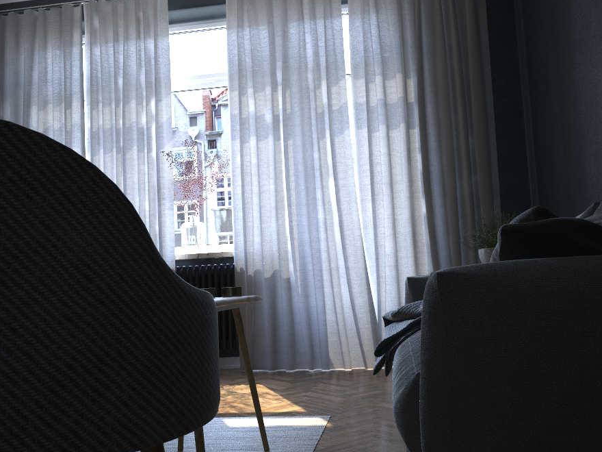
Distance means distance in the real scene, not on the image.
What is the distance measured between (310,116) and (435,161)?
2.99 ft

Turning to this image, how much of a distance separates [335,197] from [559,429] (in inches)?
134

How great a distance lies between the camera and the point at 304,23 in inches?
170

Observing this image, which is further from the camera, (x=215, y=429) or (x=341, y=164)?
(x=341, y=164)

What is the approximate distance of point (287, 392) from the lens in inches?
128

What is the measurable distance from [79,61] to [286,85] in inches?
64.5

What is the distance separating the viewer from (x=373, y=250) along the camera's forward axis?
4104 mm

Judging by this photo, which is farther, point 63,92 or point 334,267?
point 63,92

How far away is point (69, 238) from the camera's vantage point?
0.80m

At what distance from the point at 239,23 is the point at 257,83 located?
0.47 metres

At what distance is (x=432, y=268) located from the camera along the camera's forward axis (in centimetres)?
404

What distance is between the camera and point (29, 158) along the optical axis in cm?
77

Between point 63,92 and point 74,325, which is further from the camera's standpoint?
point 63,92

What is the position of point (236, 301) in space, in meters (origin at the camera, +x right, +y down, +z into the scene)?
(-0.20, 0.23, 1.87)

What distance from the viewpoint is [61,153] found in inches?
31.4

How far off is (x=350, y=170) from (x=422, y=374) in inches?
130

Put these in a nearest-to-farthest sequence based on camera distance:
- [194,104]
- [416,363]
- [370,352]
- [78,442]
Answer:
[78,442], [416,363], [370,352], [194,104]

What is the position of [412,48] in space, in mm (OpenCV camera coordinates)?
(773, -1227, 4186)

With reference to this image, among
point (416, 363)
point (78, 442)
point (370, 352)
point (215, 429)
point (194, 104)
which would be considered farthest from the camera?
point (194, 104)

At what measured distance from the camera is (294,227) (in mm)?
4152

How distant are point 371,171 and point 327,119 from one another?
493mm

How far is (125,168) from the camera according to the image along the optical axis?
173 inches

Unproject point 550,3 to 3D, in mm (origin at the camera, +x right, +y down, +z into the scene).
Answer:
(1394, -1241, 3382)
